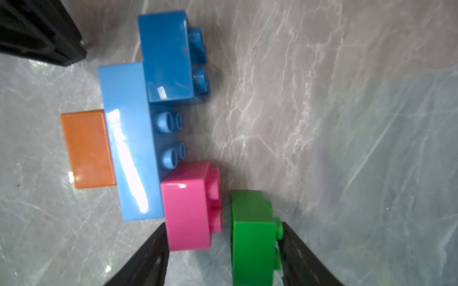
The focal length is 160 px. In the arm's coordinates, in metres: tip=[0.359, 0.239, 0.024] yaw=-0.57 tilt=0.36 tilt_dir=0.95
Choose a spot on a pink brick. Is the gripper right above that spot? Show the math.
Pink brick: pixel (188, 205)
Spot straight below the gripper: (225, 231)
Error right in the picture ≈ -0.018 m
Error up in the picture ≈ 0.026 m
Picture right, in the arm's axes = (cos(yaw), sin(yaw)) = (cos(-0.57), sin(-0.57)) = (0.842, -0.540)
Picture up, in the arm's axes = (-sin(yaw), cos(yaw)) = (0.540, 0.842)
Move = error right · picture right + error up · picture up = -0.018 · (0.842, -0.540) + 0.026 · (0.540, 0.842) = (-0.001, 0.032) m
New position = tip + move = (0.359, 0.239) + (-0.001, 0.032) = (0.358, 0.271) m
Length of the move = √((-0.001)² + 0.032²) = 0.032 m
Lined up (within 0.02 m)? 0.032 ≥ 0.02, so no
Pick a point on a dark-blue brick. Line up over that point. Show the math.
Dark-blue brick: pixel (164, 57)
Spot straight below the gripper: (225, 231)
Error right in the picture ≈ -0.026 m
Error up in the picture ≈ 0.085 m
Picture right, in the arm's axes = (cos(yaw), sin(yaw)) = (cos(-0.57), sin(-0.57)) = (0.842, -0.540)
Picture up, in the arm's axes = (-sin(yaw), cos(yaw)) = (0.540, 0.842)
Move = error right · picture right + error up · picture up = -0.026 · (0.842, -0.540) + 0.085 · (0.540, 0.842) = (0.024, 0.086) m
New position = tip + move = (0.359, 0.239) + (0.024, 0.086) = (0.383, 0.325) m
Length of the move = √(0.024² + 0.086²) = 0.089 m
Lined up before the move (within 0.02 m)? 0.089 ≥ 0.02, so no
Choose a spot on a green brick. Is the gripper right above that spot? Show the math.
Green brick: pixel (251, 235)
Spot straight below the gripper: (225, 231)
Error right in the picture ≈ 0.011 m
Error up in the picture ≈ 0.013 m (measured in the arm's xy plane; from this camera angle, the point appears below the landing spot)
Picture right, in the arm's axes = (cos(yaw), sin(yaw)) = (cos(-0.57), sin(-0.57)) = (0.842, -0.540)
Picture up, in the arm's axes = (-sin(yaw), cos(yaw)) = (0.540, 0.842)
Move = error right · picture right + error up · picture up = 0.011 · (0.842, -0.540) + 0.013 · (0.540, 0.842) = (0.016, 0.005) m
New position = tip + move = (0.359, 0.239) + (0.016, 0.005) = (0.375, 0.244) m
Length of the move = √(0.016² + 0.005²) = 0.017 m
Lined up (within 0.02 m)? 0.017 < 0.02, so yes
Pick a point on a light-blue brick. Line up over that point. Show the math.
Light-blue brick: pixel (129, 140)
Spot straight below the gripper: (225, 231)
Error right in the picture ≈ -0.042 m
Error up in the picture ≈ 0.053 m
Picture right, in the arm's axes = (cos(yaw), sin(yaw)) = (cos(-0.57), sin(-0.57)) = (0.842, -0.540)
Picture up, in the arm's axes = (-sin(yaw), cos(yaw)) = (0.540, 0.842)
Move = error right · picture right + error up · picture up = -0.042 · (0.842, -0.540) + 0.053 · (0.540, 0.842) = (-0.007, 0.067) m
New position = tip + move = (0.359, 0.239) + (-0.007, 0.067) = (0.352, 0.306) m
Length of the move = √((-0.007)² + 0.067²) = 0.067 m
Lined up before the move (within 0.02 m)? 0.067 ≥ 0.02, so no
